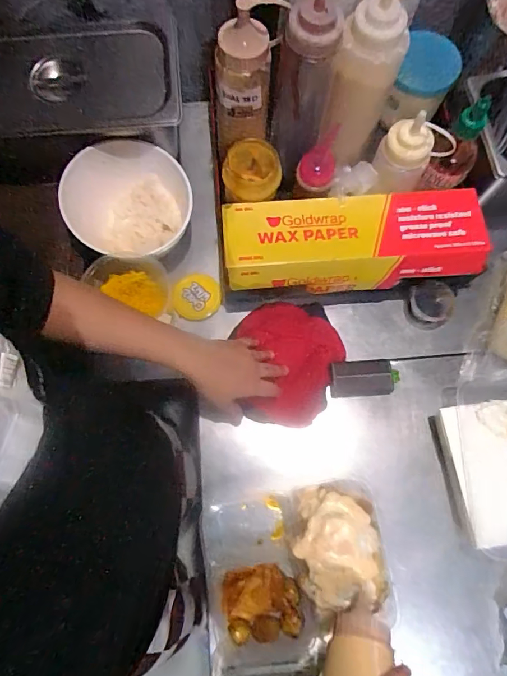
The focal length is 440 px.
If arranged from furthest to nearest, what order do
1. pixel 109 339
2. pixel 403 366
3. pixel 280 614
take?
pixel 403 366 → pixel 280 614 → pixel 109 339

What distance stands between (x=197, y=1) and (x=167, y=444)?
61.0cm

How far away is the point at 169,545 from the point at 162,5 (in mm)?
722

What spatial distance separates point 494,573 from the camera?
538mm

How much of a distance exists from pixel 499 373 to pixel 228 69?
522 millimetres

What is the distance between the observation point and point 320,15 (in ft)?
1.427

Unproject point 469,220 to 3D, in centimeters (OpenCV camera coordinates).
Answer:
(27.9, -15.2, 57.4)

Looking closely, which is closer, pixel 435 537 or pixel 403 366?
pixel 435 537

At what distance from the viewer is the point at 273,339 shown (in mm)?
626

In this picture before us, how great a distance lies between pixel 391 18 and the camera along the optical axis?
45.5 centimetres

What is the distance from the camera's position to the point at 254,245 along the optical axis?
55.8cm

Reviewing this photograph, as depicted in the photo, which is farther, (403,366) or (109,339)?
(403,366)

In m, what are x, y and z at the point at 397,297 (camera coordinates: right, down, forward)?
(0.212, -0.059, 0.650)

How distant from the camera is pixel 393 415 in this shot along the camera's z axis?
610 millimetres

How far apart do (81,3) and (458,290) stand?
2.123 feet

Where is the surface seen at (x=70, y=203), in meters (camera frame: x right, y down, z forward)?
(-0.264, -0.195, 0.640)

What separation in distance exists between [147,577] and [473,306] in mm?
593

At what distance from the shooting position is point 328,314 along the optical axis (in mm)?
653

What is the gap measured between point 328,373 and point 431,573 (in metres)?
0.284

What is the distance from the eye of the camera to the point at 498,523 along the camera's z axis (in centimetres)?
53.0

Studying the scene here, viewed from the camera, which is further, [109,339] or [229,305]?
[229,305]

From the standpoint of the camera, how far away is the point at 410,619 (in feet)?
1.842

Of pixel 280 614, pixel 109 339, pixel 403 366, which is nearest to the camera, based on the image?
pixel 109 339
